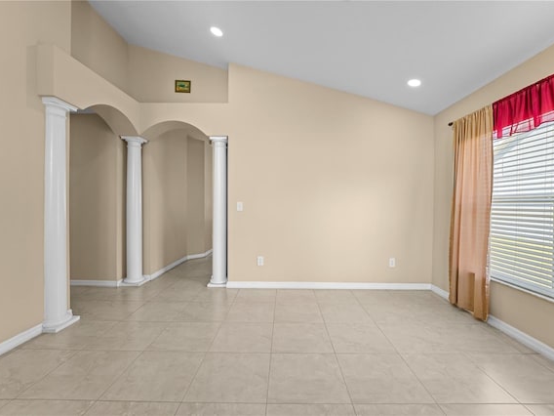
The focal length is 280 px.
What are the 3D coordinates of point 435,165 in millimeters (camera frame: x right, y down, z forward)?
(2307, -617, 4065)

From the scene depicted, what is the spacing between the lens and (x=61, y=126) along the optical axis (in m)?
2.85

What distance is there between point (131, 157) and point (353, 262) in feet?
12.1

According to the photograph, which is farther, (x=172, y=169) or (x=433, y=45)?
(x=172, y=169)

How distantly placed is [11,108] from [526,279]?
479 cm

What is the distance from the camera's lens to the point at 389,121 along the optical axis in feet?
13.5

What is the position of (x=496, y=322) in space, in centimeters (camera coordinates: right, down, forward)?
(225, 117, 284)

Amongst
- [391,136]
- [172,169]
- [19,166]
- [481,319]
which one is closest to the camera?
[19,166]

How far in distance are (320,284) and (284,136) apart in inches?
88.6

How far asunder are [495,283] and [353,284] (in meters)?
1.76

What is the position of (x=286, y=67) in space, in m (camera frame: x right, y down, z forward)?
(0.13, -1.92, 3.88)

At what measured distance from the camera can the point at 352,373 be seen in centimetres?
208

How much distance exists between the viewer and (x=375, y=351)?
2413 millimetres

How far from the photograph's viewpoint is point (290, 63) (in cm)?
375

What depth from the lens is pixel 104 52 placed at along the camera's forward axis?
13.0 feet

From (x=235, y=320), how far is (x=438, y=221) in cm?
306

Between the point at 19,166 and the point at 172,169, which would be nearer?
the point at 19,166

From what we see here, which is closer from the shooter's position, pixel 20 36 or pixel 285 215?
pixel 20 36

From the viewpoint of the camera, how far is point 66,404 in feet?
5.85

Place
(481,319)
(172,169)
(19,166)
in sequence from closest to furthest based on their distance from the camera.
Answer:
(19,166), (481,319), (172,169)

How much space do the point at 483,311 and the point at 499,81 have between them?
237cm

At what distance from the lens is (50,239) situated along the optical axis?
279 cm

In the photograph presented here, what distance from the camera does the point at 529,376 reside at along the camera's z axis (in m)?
2.04
